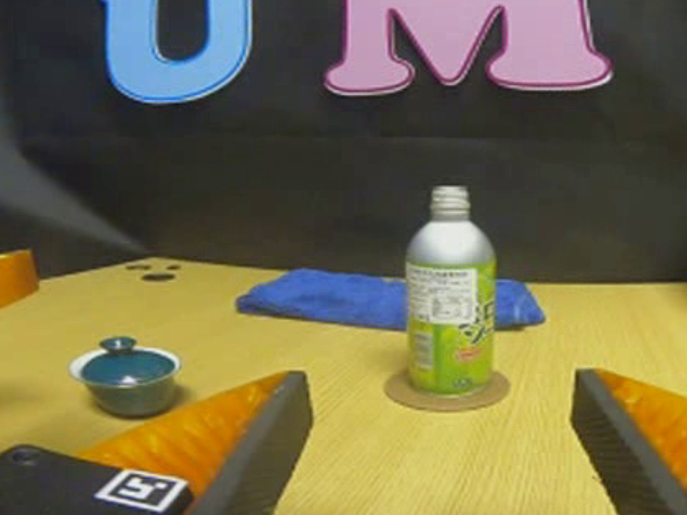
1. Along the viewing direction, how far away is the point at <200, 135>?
31.3 inches
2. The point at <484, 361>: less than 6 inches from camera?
nope
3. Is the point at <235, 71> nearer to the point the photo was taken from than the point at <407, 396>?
nope
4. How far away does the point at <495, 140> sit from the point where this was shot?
25.7 inches
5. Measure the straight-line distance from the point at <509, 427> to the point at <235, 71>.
25.4 inches
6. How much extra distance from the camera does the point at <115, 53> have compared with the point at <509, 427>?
17.1 inches
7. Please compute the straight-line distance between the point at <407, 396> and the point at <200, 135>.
22.7 inches
